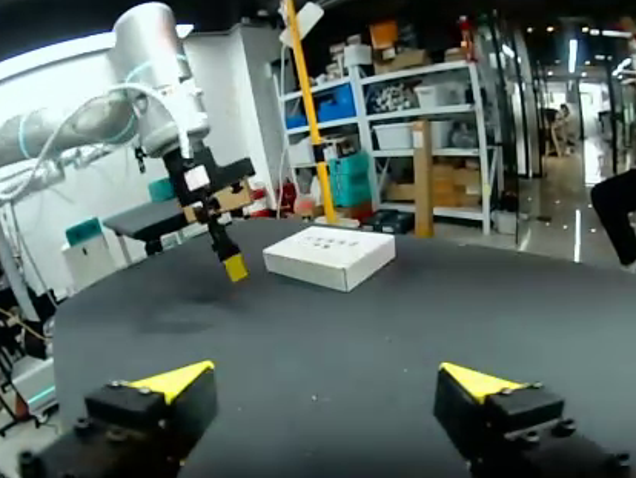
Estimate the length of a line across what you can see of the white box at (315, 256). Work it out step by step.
True size ≈ 21.5 cm
Opposite edges: (265, 251), (382, 264)
Apparent size = √((382 − 265)² + (264 − 251)²) = 118 px
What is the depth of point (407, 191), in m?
2.96
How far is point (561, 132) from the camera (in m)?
4.19
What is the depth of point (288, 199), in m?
3.94
